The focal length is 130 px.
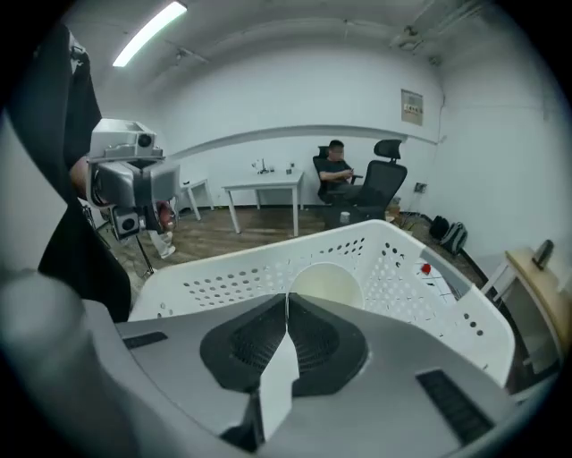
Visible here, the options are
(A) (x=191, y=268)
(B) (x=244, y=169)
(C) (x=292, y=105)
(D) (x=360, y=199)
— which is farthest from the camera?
(B) (x=244, y=169)

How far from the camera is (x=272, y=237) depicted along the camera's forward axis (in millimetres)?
1902

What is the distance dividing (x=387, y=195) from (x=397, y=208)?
4.946 ft

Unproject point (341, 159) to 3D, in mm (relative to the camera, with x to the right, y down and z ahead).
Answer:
(783, -997, 1754)

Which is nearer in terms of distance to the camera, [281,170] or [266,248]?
[266,248]

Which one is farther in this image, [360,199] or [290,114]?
[290,114]

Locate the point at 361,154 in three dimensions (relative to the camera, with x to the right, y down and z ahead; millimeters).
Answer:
(1230, -1239, 1923)

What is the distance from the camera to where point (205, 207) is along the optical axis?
3032 mm

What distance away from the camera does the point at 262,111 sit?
5.804ft

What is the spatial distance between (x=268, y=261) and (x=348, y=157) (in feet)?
8.003

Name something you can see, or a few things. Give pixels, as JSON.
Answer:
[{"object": "cup", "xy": [327, 283]}, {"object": "basket", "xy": [420, 286]}]

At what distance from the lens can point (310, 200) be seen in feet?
8.315

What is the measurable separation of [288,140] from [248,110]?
0.871m

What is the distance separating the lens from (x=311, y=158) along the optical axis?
2.135m

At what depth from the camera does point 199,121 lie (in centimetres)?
192.3

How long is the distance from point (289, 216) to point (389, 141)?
1830mm

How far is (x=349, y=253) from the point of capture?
0.209 meters

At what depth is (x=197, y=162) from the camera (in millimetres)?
2452
